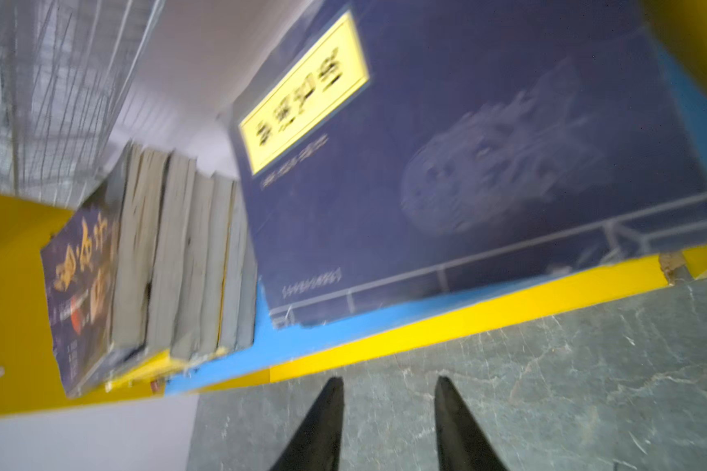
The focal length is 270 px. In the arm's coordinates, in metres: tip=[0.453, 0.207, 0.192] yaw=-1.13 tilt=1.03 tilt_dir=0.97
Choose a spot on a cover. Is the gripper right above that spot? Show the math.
Cover: pixel (463, 145)
Spot straight below the gripper: (526, 366)
Offset right in the picture ~ 0.041 m (as if seen from straight overhead; perspective puts the point's pixel left of the landing spot)
Offset up in the picture ~ 0.073 m
Picture right, in the arm's axes = (cos(yaw), sin(yaw)) = (cos(-1.13), sin(-1.13)) = (0.427, -0.904)
Picture up, in the arm's axes = (-sin(yaw), cos(yaw)) = (0.904, 0.427)
Move = offset right * picture right + offset up * picture up = 0.041 * (0.427, -0.904) + 0.073 * (0.904, 0.427) = (0.083, -0.006) m
Goal = tip + move = (0.453, 0.207) + (0.083, -0.006) = (0.536, 0.201) m
Distance to move = sqrt(0.083**2 + (-0.006)**2) = 0.083 m
Lined up (within 0.02 m)? 0.083 >= 0.02, so no
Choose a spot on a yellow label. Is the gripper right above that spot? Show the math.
Yellow label: pixel (327, 75)
Spot straight below the gripper: (526, 366)
Offset right in the picture ~ -0.009 m
Offset up in the picture ~ 0.121 m
Picture right, in the arm's axes = (cos(yaw), sin(yaw)) = (cos(-1.13), sin(-1.13)) = (0.427, -0.904)
Picture up, in the arm's axes = (-sin(yaw), cos(yaw)) = (0.904, 0.427)
Move = offset right * picture right + offset up * picture up = -0.009 * (0.427, -0.904) + 0.121 * (0.904, 0.427) = (0.106, 0.060) m
Goal = tip + move = (0.453, 0.207) + (0.106, 0.060) = (0.559, 0.267) m
Distance to move = sqrt(0.106**2 + 0.060**2) = 0.122 m
Lined up (within 0.02 m)? 0.122 >= 0.02, so no
